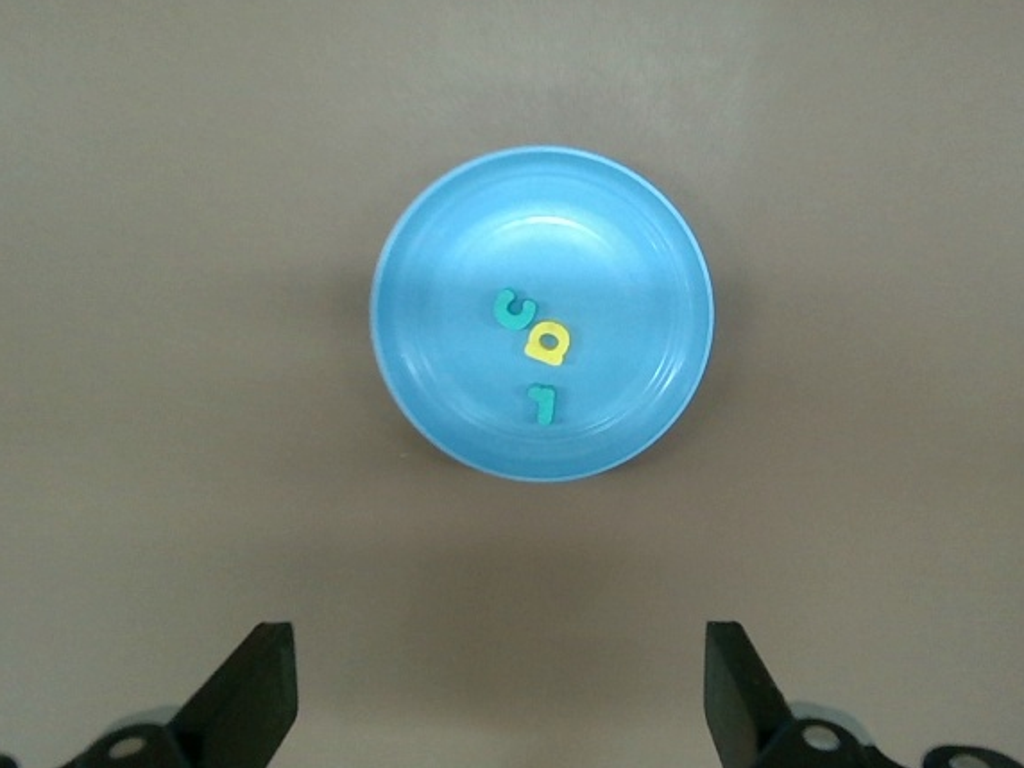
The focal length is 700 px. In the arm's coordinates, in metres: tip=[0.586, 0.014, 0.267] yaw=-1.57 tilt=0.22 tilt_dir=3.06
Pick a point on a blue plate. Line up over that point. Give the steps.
Blue plate: pixel (657, 235)
Spot straight below the gripper: (535, 341)
Gap right in the picture ~ 0.072 m
Gap up in the picture ~ 0.062 m
Picture right, in the arm's axes = (cos(yaw), sin(yaw)) = (cos(-1.57), sin(-1.57)) = (0.001, -1.000)
Picture up, in the arm's axes = (-sin(yaw), cos(yaw)) = (1.000, 0.001)
Move = gap right * picture right + gap up * picture up = 0.072 * (0.001, -1.000) + 0.062 * (1.000, 0.001) = (0.062, -0.072) m
Target = tip + move = (0.586, 0.014) + (0.062, -0.072) = (0.648, -0.058) m
Distance to move = sqrt(0.062**2 + (-0.072)**2) = 0.095 m
Already lined up (within 0.02 m)? 0.095 >= 0.02, so no
